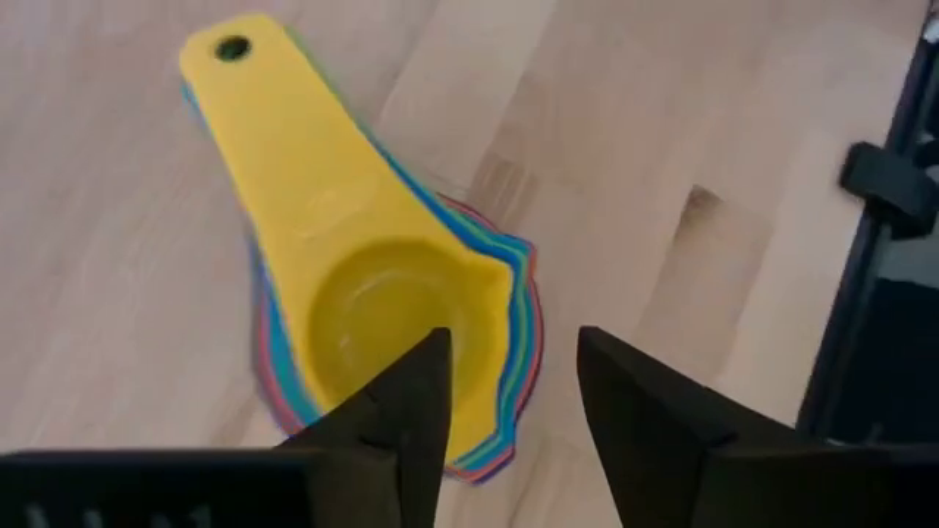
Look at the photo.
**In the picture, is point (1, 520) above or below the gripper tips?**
below

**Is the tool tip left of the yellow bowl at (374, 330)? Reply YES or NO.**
NO

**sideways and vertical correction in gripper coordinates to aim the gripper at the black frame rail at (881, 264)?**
right 202 mm; down 26 mm

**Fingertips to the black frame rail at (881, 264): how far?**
around 245 mm

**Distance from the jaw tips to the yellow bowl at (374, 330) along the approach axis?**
around 22 mm

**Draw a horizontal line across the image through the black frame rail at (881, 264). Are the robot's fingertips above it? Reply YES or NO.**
NO

